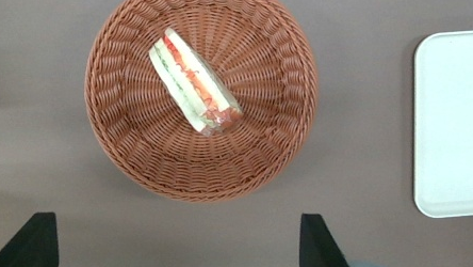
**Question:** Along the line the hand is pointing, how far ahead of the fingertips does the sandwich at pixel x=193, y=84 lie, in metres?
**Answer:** Around 0.318 m

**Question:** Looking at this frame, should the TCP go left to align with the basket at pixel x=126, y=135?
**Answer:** Yep

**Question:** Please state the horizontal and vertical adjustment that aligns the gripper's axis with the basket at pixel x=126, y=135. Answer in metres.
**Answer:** 0.103 m to the left, 0.078 m down

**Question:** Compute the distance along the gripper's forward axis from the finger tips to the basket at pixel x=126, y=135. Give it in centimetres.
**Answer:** Around 39.0 cm

